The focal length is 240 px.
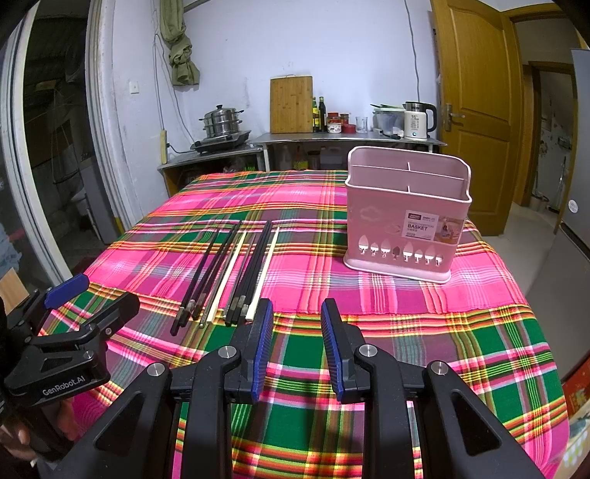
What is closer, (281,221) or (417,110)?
(281,221)

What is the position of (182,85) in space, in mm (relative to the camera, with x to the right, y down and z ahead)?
(-876, -1224, 1430)

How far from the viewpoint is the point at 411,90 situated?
4.465 feet

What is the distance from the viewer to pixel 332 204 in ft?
1.533

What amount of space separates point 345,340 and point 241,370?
40 millimetres

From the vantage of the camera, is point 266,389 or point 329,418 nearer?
point 329,418

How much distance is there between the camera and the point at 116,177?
42.07 inches

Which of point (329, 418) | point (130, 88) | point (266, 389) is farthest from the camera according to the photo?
point (130, 88)

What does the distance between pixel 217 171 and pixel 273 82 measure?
768mm

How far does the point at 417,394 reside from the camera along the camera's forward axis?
0.197ft

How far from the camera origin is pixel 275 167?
160.7 centimetres

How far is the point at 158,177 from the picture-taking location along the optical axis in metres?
1.369

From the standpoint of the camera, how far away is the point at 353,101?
147.9 cm

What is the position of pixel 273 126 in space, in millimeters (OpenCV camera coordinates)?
(-156, -831, 1604)

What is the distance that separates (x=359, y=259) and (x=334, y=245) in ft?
0.199

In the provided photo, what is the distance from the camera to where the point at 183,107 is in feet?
5.085

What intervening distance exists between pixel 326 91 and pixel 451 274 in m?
1.639
